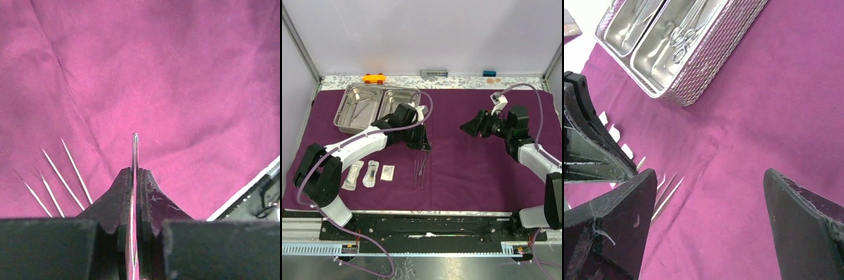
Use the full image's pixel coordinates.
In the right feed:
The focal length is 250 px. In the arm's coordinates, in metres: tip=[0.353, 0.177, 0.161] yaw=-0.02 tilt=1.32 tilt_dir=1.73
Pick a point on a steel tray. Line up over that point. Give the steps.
Steel tray: at (712, 58)
Where the gripper would land: (794, 205)
Error right in the picture ≈ -0.081 m
Error up in the picture ≈ 0.207 m
Picture right, in the arm's axes = (cos(yaw), sin(yaw)) = (cos(-0.02), sin(-0.02)) = (1.000, -0.020)
Picture up, in the arm's axes = (-sin(yaw), cos(yaw)) = (0.020, 1.000)
Move = error right × picture right + error up × picture up = -0.081 × (1.000, -0.020) + 0.207 × (0.020, 1.000) = (-0.077, 0.209) m
New position = tip + move = (0.353, 0.177) + (-0.077, 0.209) = (0.276, 0.386) m
Distance to move = √((-0.077)² + 0.209²) = 0.223 m
Lined up to begin with (within 0.02 m)? 0.223 ≥ 0.02, so no
